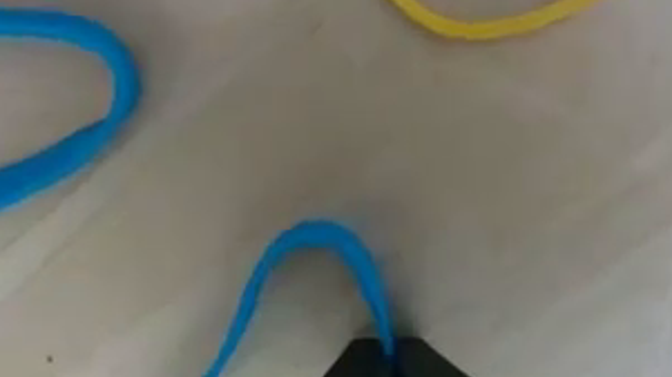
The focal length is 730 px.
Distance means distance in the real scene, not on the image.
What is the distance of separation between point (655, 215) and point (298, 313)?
5.2cm

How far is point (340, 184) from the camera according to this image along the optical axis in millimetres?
101

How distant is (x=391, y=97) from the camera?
0.097m

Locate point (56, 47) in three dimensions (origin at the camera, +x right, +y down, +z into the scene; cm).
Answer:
(-3.7, -1.8, 9.6)

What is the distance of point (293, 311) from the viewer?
0.349 feet

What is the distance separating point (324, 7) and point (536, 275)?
0.048 metres

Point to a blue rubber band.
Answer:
[262, 320]

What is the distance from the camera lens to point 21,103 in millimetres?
98

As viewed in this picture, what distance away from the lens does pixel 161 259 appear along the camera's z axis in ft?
0.342

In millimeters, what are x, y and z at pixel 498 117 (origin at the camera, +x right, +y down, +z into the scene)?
(21, -9, 98)

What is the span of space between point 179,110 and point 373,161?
27 mm

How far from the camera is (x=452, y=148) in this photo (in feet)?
0.324

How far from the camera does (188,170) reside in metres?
0.100

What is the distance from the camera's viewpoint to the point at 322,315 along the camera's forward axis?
0.106 meters
